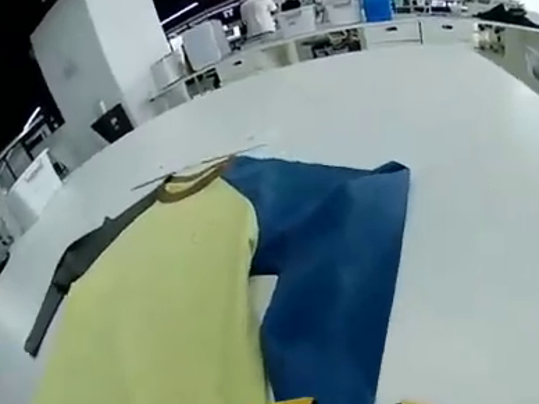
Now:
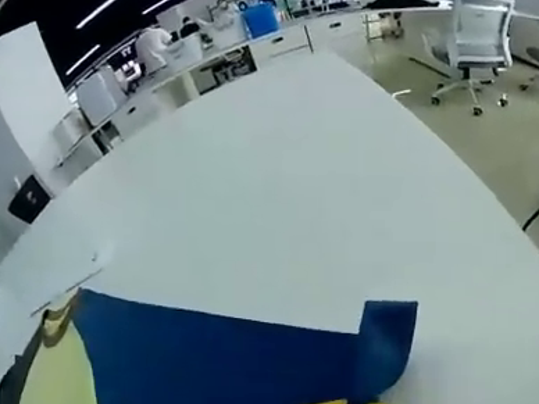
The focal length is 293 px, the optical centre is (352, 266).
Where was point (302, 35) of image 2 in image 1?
[415, 29]
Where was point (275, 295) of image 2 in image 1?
[484, 173]
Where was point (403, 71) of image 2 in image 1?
hidden
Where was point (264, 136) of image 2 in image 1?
[433, 88]
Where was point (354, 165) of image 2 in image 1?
[519, 121]
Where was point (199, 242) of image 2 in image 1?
[398, 136]
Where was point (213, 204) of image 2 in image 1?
[403, 118]
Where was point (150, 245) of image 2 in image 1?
[336, 133]
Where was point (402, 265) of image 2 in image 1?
out of view
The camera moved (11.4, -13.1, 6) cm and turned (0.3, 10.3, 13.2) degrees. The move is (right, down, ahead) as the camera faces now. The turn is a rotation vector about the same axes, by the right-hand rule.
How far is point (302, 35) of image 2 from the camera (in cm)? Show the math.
Match in image 1: (415, 29)
Lens distortion: too large to triangulate
Depth by eye ≈ 147.5 cm
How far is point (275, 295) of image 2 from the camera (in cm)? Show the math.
Match in image 1: (484, 173)
Lens distortion: too large to triangulate
Depth by eye ≈ 21.1 cm
